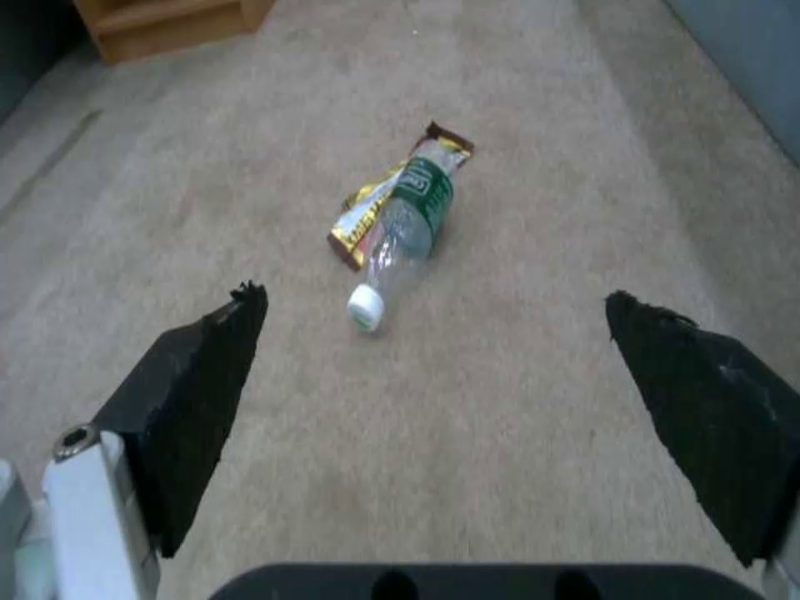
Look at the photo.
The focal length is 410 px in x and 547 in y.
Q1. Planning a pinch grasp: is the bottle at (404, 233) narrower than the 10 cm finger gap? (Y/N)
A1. Y.

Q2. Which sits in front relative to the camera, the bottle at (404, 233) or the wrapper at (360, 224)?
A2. The nearer one is the bottle.

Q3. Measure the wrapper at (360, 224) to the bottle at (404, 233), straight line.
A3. Close to 8.1 cm.

